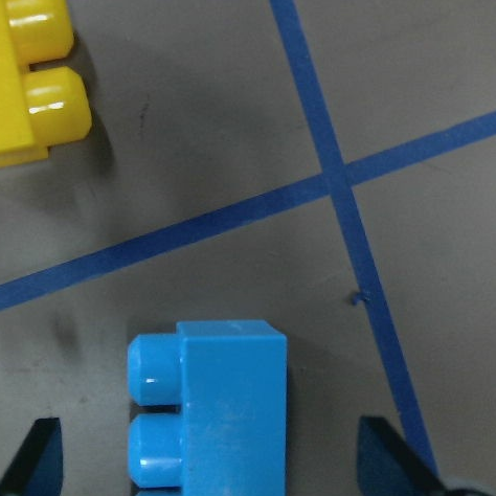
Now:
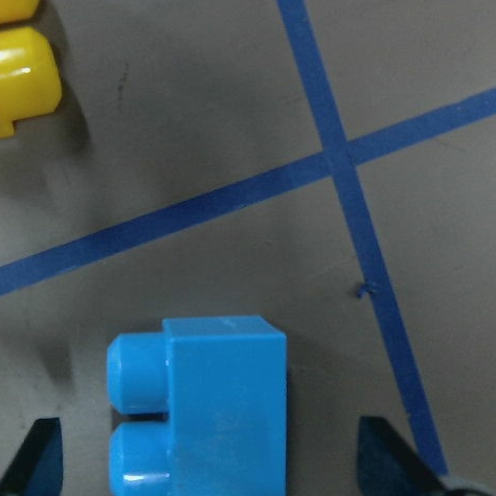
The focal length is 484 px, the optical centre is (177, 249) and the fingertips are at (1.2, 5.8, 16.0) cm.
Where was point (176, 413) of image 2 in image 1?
[188, 406]
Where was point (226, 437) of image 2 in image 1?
[232, 427]
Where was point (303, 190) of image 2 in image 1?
[305, 208]
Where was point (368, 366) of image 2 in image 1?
[362, 367]
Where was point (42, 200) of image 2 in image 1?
[71, 215]
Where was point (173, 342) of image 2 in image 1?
[186, 342]
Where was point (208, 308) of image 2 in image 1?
[217, 312]
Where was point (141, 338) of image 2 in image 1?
[158, 338]
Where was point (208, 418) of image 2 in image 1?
[216, 410]
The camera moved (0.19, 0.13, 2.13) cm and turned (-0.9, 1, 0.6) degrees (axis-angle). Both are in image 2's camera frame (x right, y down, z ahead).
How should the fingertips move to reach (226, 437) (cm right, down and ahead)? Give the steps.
In image 1: (232, 427)
Lens distortion: small
Without the rotation = (232, 427) rotated by (0.9, -1, -0.6) degrees = (225, 418)
Shift in y = 418 − 437 = -19 px
Pixels from centre = 418 − 249 = 169 px
Depth = (focal length × move down − pixels from centre × move ahead) ÷ shift = (484 × 0.13 − 169 × 2.13) ÷ (-19) = (62.92 − 359.97) ÷ (-19) = -297.05 ÷ (-19) = 15.6 cm
Right of the camera = (x − centre x) × depth ÷ focal length = (226 − 177) × 15.6 ÷ 484 = 1.6 cm
Down from the camera = (y − centre y) × depth ÷ focal length = (437 − 249) × 15.6 ÷ 484 = 6.1 cm
Offset = (right, down, depth) − fingertips = (1.6, 6.1, 15.6) − (1.2, 5.8, 16.0) = (0.4, 0.3, -0.4) cm
Between the fingers? yes
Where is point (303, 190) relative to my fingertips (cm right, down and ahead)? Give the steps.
In image 1: (305, 208)
Lens distortion: small
Without the rotation = (305, 208) rotated by (0.9, -1, -0.6) degrees = (296, 199)
Shift in y = 199 − 190 = 9 px, too small to triangulate
Depth by eye ≈ 18.2 cm
Right of the camera = (x − centre x) × depth ÷ focal length = (303 − 177) × 18.2 ÷ 484 = 4.7 cm
Down from the camera = (y − centre y) × depth ÷ focal length = (190 − 249) × 18.2 ÷ 484 = -2.2 cm
Offset = (right, down, depth) − fingertips = (4.7, -2.2, 18.2) − (1.2, 5.8, 16.0) = (3.5, -8.0, 2.2) cm
Between the fingers? no
